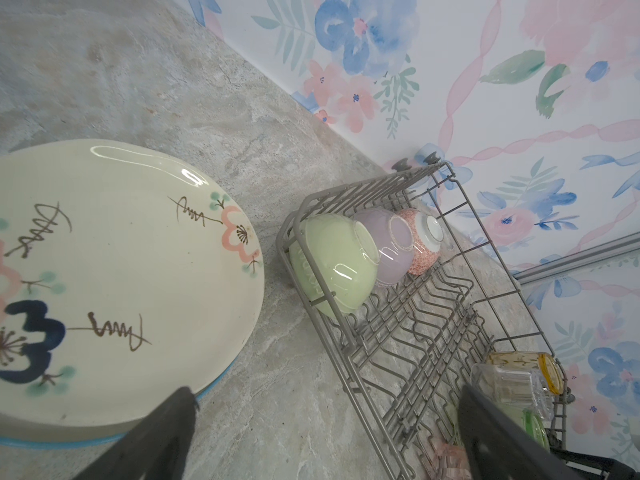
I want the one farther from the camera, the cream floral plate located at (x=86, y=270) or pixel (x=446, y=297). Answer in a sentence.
Pixel (x=446, y=297), it's more distant.
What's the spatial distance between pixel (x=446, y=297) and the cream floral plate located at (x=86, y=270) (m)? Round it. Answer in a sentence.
That's roughly 0.51 m.
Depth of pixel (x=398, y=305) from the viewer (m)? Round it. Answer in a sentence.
The camera is 0.42 m from pixel (x=398, y=305).
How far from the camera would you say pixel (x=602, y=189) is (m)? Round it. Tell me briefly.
Approximately 0.57 m.
